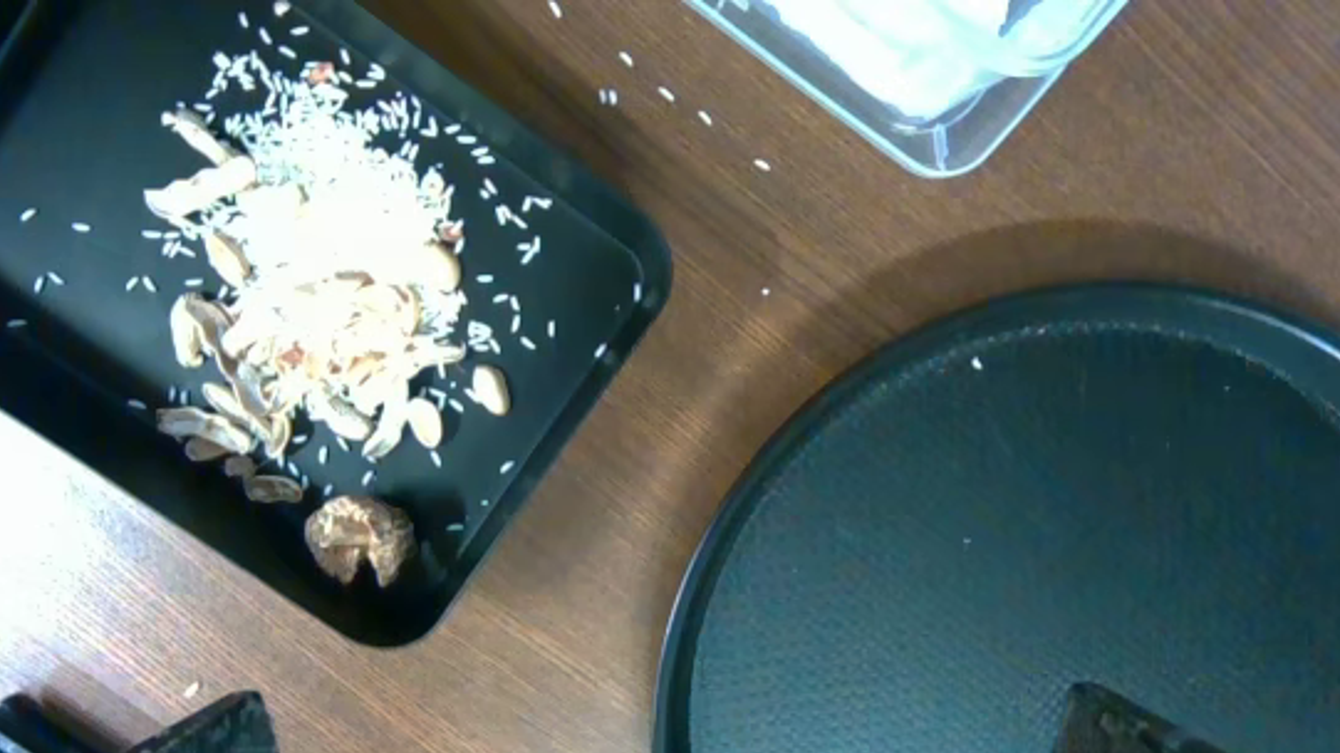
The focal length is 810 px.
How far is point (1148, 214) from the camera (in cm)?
32.5
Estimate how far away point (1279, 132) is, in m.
0.32
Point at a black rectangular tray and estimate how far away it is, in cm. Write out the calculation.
Location: (63, 147)
Endpoints: (125, 487), (418, 48)
Apparent size = √((418 − 125)² + (487 − 48)²) = 528 px
True size ≈ 19.6 cm
Distance from the camera = focal length × true size / apparent size = 810 × 19.6 / 528 = 30.1 cm
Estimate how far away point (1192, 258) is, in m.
0.33
